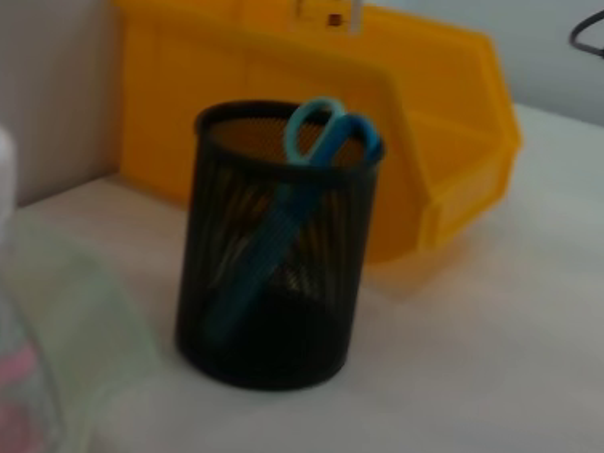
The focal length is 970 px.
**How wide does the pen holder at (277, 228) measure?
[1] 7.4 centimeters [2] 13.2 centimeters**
[1] 7.4 centimeters

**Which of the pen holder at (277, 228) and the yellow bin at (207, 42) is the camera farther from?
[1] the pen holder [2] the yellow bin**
[2] the yellow bin

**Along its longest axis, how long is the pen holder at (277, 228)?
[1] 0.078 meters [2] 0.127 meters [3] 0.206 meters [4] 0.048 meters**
[2] 0.127 meters

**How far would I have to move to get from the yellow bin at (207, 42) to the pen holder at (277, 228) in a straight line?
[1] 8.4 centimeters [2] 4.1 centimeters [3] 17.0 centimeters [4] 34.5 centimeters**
[3] 17.0 centimeters

